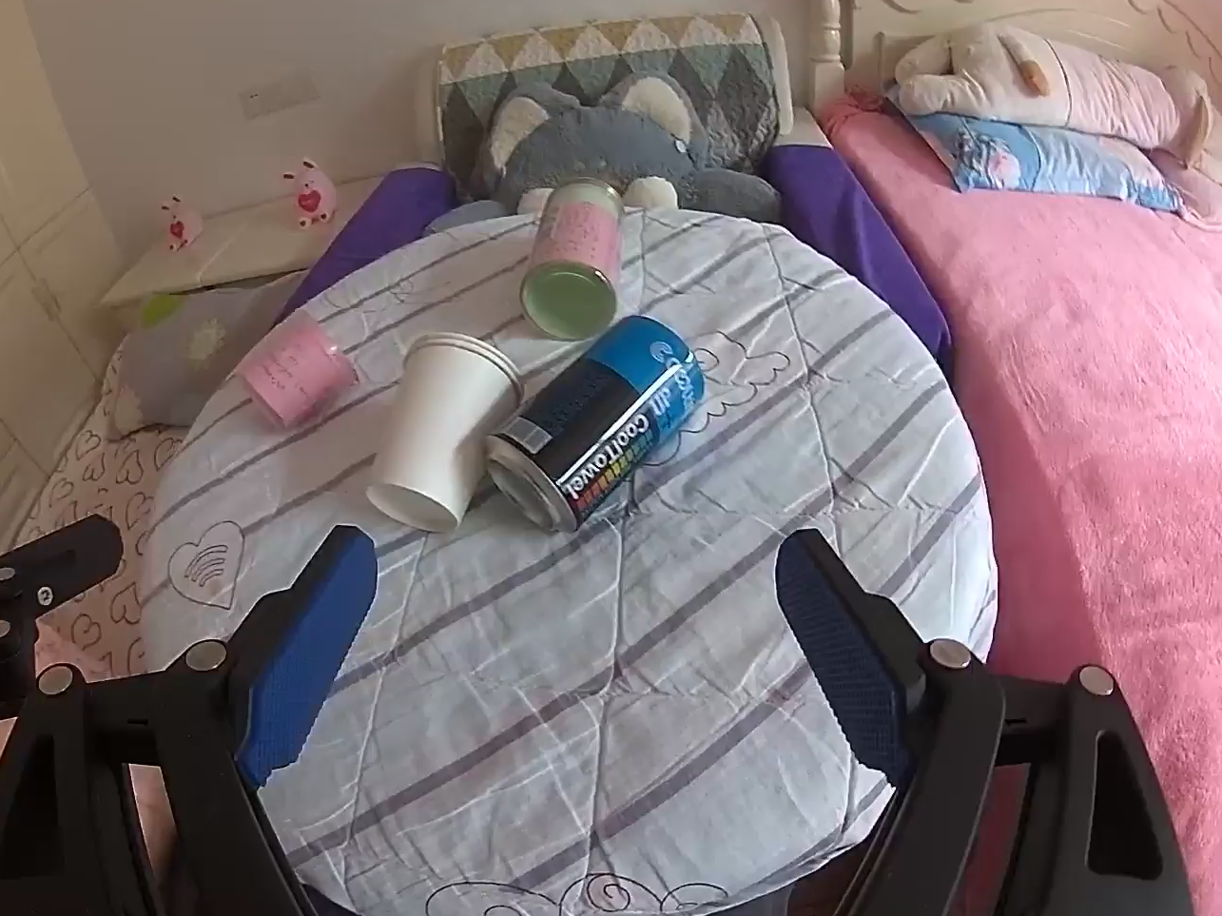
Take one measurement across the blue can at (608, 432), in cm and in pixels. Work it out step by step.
True size ≈ 5.9 cm
Edges: (556, 378), (638, 464)
Size in the image = √((638 - 556)² + (464 - 378)²) = 119 px
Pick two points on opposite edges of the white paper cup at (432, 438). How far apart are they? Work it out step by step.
True size ≈ 10.7 cm
Edges: (393, 518), (482, 340)
Size in the image = √((482 - 393)² + (518 - 340)²) = 199 px
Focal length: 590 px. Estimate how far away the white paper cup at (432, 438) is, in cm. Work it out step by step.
Depth = focal length × true size / size in the image = 590 × 10.7 / 199 = 31.7 cm
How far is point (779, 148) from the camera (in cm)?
94.7
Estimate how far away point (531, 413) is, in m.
0.280
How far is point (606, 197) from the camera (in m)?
0.444
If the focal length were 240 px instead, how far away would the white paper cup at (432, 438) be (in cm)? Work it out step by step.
Depth = focal length × true size / size in the image = 240 × 10.7 / 199 = 12.9 cm
